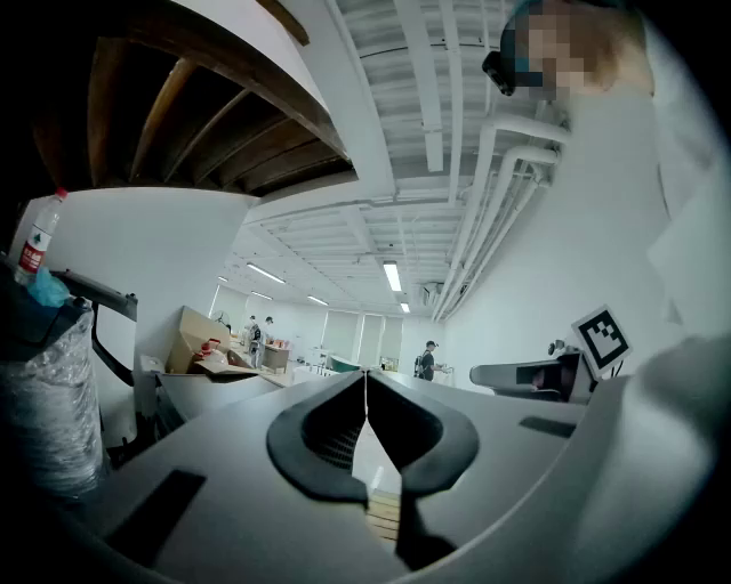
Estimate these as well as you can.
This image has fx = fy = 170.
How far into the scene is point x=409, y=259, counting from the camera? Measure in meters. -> 2.78
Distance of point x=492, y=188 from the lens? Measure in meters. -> 1.08
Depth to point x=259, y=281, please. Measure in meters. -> 4.52
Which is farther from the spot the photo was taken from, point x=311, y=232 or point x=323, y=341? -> point x=323, y=341
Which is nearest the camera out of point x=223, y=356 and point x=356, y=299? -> point x=223, y=356
